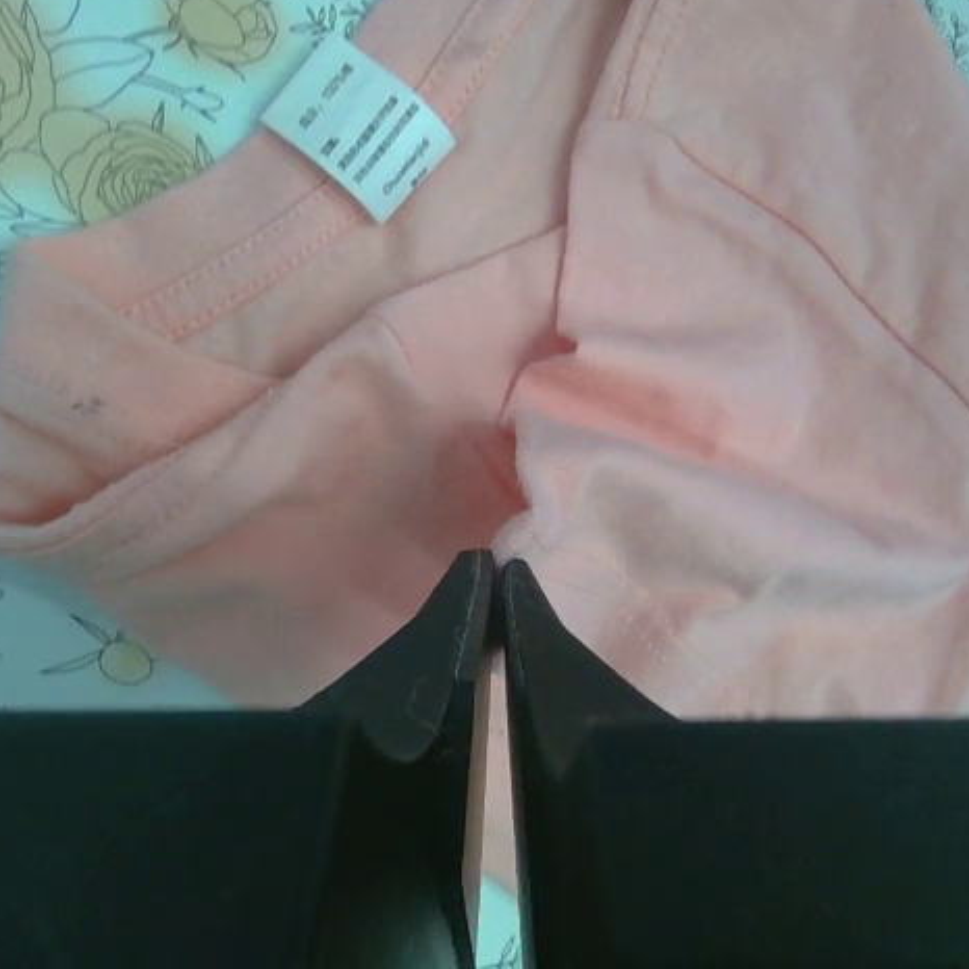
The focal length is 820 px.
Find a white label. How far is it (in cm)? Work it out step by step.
Location: (360, 127)
Edges: (298, 72), (420, 178)
Size in pixels = sqrt((420 - 298)**2 + (178 - 72)**2) = 162 px
Real size ~ 3.3 cm
Distance = focal length * real size / size in pixels = 820 * 3.3 / 162 = 16.7 cm
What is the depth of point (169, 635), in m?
0.17
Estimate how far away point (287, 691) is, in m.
0.18
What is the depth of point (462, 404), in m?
0.18
